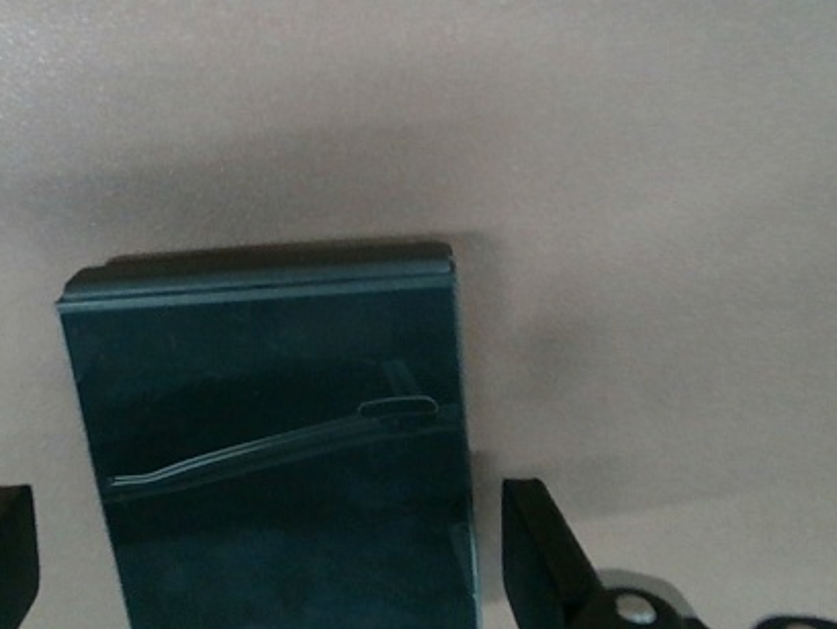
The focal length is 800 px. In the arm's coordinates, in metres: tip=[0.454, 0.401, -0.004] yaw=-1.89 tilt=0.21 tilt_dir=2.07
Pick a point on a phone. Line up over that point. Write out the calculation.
Phone: at (277, 462)
Where the gripper would land: (270, 496)
Offset right in the image ≈ 0.007 m
Offset up in the image ≈ 0.024 m
Image right, in the arm's axes = (cos(yaw), sin(yaw)) = (cos(-1.89), sin(-1.89)) = (-0.314, -0.949)
Image up, in the arm's axes = (-sin(yaw), cos(yaw)) = (0.949, -0.314)
Move = offset right × image right + offset up × image up = 0.007 × (-0.314, -0.949) + 0.024 × (0.949, -0.314) = (0.021, -0.014) m
New position = tip + move = (0.454, 0.401) + (0.021, -0.014) = (0.475, 0.387) m
Length of the move = √(0.021² + (-0.014)²) = 0.025 m
Lined up already (within 0.02 m)? 0.025 ≥ 0.02, so no
